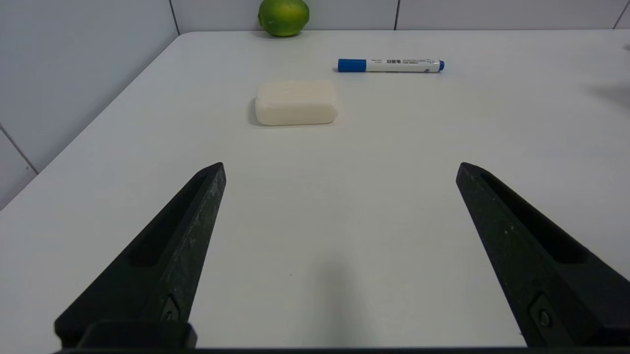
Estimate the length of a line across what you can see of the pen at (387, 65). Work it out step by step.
Real size ≈ 14.3 cm
Edges: (337, 65), (443, 65)
Apparent size = 443 - 337 = 106 px
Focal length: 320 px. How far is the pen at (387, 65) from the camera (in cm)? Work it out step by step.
Distance = focal length * real size / apparent size = 320 * 14.3 / 106 = 43.2 cm
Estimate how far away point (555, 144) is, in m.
0.303
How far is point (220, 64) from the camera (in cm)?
46.7
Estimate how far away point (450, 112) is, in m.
0.351
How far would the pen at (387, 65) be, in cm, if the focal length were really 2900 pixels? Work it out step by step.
Distance = focal length * real size / apparent size = 2900 * 14.3 / 106 = 391.2 cm
